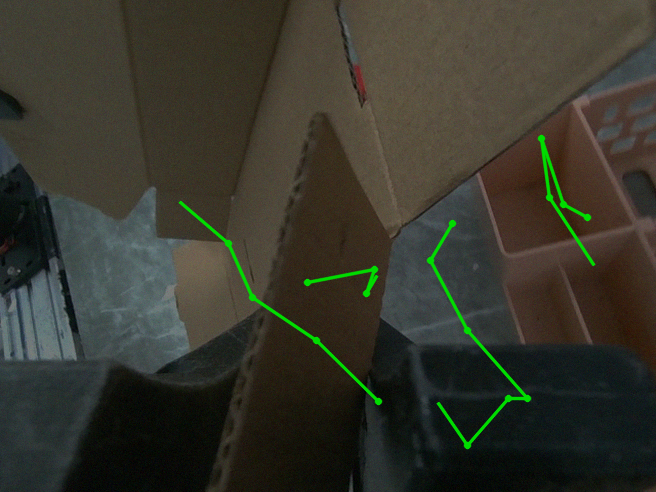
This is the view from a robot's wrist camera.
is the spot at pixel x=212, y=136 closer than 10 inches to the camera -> Yes.
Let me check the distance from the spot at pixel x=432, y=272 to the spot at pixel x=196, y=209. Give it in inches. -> Approximately 7.0 inches.
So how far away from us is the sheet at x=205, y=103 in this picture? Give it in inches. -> Approximately 7.5 inches.
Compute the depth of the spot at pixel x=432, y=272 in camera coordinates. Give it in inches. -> Approximately 12.2 inches.
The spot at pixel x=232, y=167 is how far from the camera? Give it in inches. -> Approximately 9.2 inches.
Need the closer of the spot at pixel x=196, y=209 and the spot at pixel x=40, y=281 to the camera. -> The spot at pixel x=196, y=209.
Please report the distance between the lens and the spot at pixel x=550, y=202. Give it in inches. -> Approximately 11.7 inches.
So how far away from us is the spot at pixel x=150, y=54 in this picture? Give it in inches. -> Approximately 6.5 inches.
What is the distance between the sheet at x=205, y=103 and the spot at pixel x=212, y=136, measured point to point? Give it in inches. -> Approximately 0.9 inches.
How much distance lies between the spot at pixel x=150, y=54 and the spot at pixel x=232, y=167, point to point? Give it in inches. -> Approximately 3.1 inches.
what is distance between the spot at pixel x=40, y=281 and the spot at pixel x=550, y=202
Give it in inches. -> Approximately 21.3 inches.
